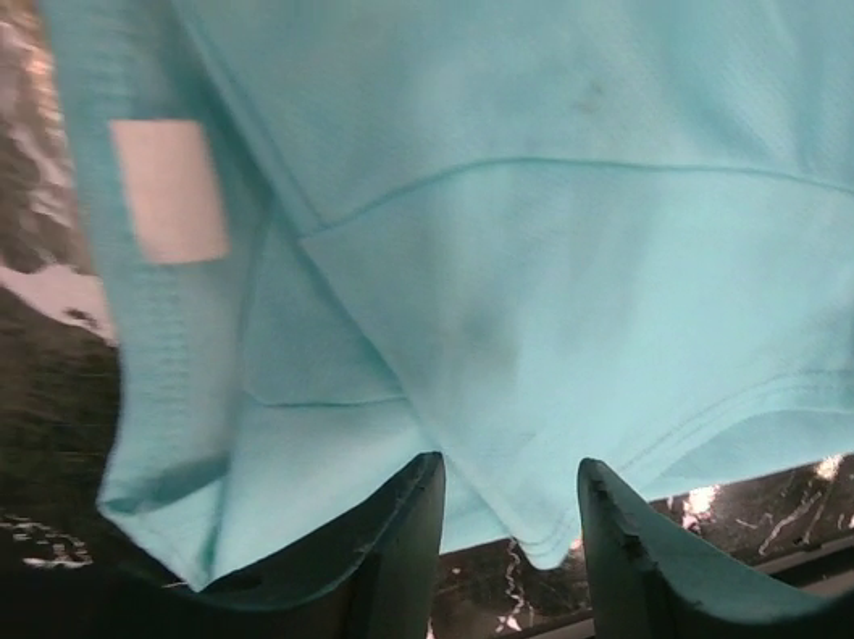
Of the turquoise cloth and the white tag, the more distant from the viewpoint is the turquoise cloth.
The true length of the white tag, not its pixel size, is 2.5 centimetres.
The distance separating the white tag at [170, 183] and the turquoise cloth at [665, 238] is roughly 11.6 centimetres.
